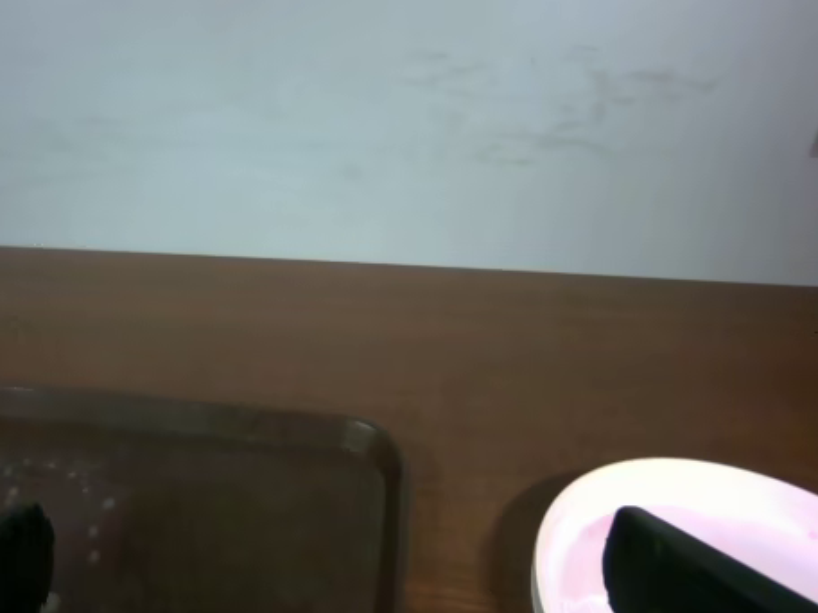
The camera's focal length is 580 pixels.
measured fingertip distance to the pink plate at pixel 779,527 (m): 0.312
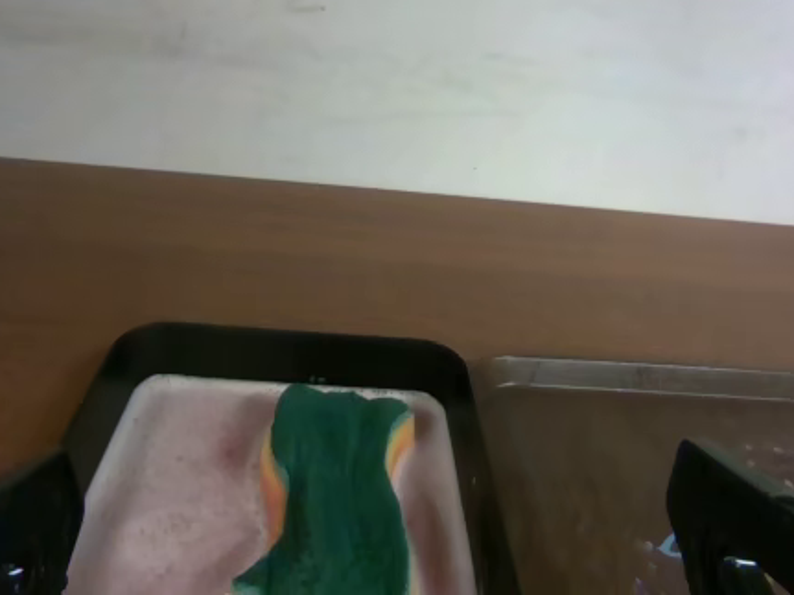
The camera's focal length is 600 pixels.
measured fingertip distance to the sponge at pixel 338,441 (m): 0.192
